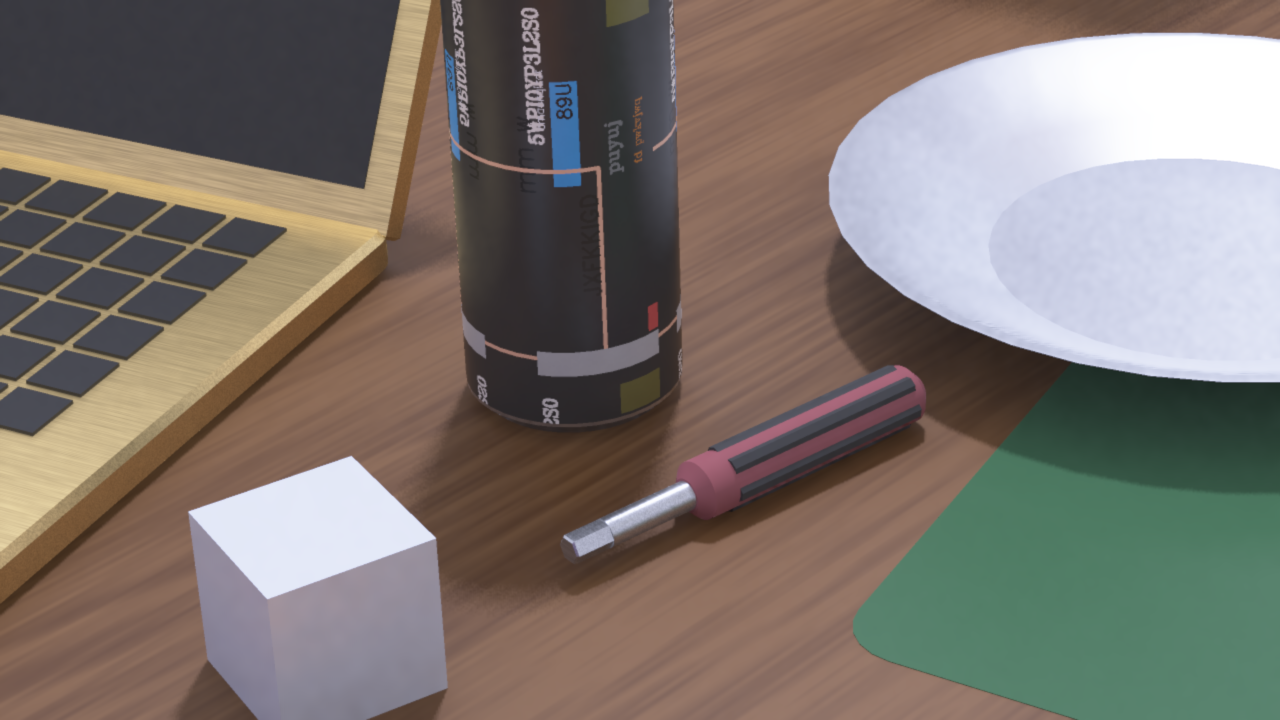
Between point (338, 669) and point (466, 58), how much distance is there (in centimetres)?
14.5

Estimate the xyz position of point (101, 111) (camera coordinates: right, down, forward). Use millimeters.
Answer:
(-148, -68, 782)

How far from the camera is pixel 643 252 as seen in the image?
65.9 centimetres

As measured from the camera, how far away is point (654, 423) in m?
0.683

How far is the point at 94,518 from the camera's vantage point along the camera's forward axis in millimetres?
649

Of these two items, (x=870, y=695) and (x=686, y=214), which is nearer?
(x=870, y=695)

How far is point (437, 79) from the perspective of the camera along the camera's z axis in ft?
2.809

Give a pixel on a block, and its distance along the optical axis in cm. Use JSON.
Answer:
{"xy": [320, 597], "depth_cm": 56.6}

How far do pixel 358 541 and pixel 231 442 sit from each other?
0.115m

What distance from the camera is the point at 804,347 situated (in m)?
0.712

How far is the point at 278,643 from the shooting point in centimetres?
56.5

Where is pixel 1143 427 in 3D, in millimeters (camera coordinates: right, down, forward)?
(119, 16, 674)

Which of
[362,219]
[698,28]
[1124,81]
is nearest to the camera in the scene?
[362,219]

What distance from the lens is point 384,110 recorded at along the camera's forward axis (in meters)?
0.748

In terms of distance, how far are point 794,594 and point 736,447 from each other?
4.2cm

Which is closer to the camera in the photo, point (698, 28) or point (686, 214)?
point (686, 214)

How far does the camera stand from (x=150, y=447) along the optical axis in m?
0.664

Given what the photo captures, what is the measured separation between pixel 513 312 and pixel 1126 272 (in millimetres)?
170
